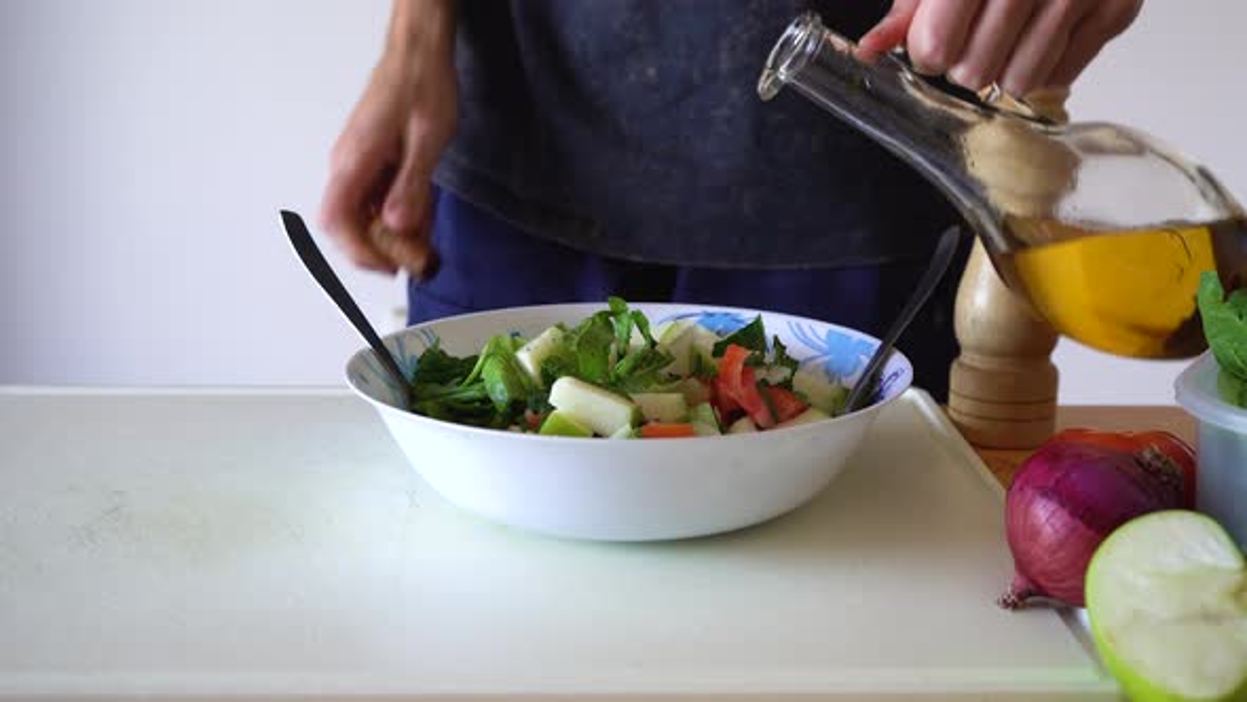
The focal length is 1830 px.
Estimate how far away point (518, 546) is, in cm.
87.9
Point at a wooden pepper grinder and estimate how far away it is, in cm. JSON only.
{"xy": [1004, 349], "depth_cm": 104.3}
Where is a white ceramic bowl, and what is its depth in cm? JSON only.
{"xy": [626, 466], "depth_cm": 81.8}
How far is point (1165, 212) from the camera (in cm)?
87.2
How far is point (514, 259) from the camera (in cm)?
135.3
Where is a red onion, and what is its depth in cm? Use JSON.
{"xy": [1076, 512], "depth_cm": 78.6}
